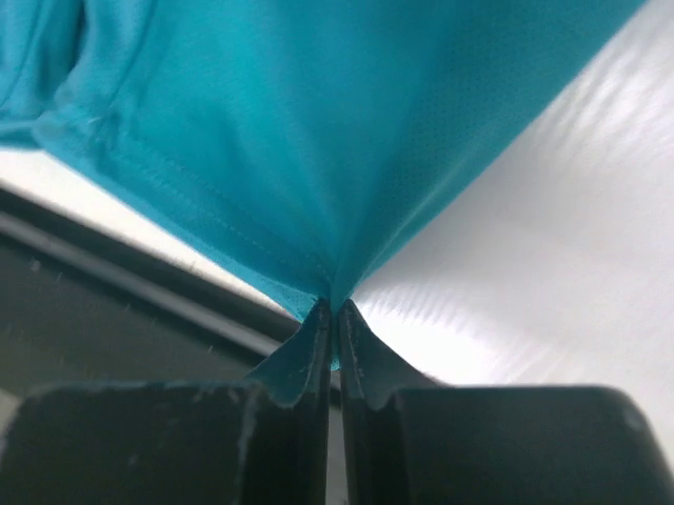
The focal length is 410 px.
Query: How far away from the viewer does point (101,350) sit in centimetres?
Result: Around 22.4 cm
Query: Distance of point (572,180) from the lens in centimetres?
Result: Around 12.8 cm
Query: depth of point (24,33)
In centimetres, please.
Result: Around 14.2 cm
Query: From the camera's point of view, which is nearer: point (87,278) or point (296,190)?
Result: Point (296,190)
